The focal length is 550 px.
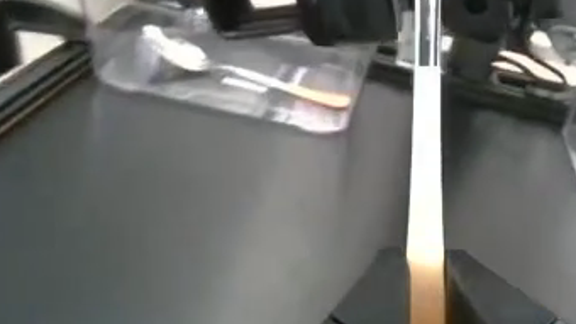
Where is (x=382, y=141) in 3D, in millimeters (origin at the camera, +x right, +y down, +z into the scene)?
(85, -18, 486)

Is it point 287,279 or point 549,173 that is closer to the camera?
point 287,279

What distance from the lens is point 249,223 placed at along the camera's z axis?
0.378 m

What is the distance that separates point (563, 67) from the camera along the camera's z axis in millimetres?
622

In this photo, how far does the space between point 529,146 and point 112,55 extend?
1.294 feet

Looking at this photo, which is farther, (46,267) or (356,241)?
(356,241)

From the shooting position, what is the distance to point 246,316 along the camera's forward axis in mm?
312

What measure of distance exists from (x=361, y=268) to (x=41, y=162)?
23.1 cm

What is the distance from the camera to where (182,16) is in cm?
55.1

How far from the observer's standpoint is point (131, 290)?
32.0 cm

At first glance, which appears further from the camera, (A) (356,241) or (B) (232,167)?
(B) (232,167)

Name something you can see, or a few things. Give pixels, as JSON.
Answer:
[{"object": "silver spoon", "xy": [419, 124]}]

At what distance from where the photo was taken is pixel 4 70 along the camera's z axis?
0.541 meters

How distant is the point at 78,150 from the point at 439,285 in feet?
1.234

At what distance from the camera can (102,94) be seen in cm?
49.0

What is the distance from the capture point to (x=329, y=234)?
37.7cm

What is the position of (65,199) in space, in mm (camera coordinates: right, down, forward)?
(-140, 24, 378)

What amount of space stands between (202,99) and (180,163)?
0.313 feet
